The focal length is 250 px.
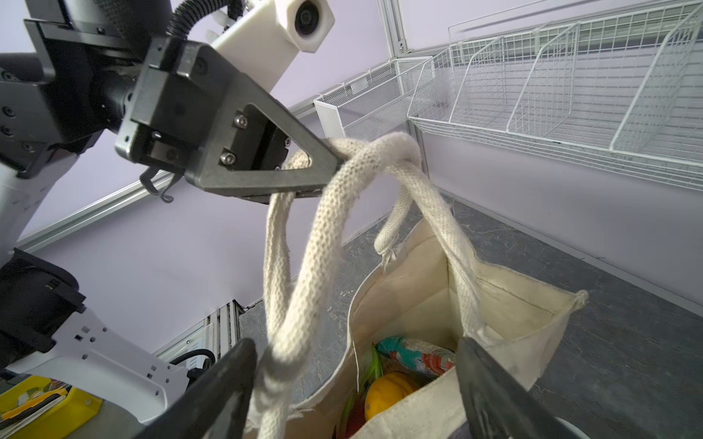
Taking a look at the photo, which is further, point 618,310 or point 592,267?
point 592,267

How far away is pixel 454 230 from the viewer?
0.446ft

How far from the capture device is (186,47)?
0.122 meters

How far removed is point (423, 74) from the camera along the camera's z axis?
581mm

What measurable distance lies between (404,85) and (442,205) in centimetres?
66.1

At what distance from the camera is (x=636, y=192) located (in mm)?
402

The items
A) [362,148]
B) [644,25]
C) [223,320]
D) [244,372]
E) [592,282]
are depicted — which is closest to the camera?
[244,372]

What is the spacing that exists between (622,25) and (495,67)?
0.196 meters

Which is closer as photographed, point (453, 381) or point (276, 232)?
point (276, 232)

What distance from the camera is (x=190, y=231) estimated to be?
61.8 centimetres

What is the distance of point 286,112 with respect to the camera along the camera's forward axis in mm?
138

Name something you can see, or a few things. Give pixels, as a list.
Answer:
- strap handles (342, 182)

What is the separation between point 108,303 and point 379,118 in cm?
76.8

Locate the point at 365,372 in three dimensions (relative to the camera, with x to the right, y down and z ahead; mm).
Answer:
(16, 231, 375)

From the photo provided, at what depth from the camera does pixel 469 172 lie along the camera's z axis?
0.699m

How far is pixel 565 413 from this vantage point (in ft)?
1.123

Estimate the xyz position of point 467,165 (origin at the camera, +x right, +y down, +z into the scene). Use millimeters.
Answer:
(315, -120, 695)

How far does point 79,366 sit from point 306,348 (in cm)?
41.0
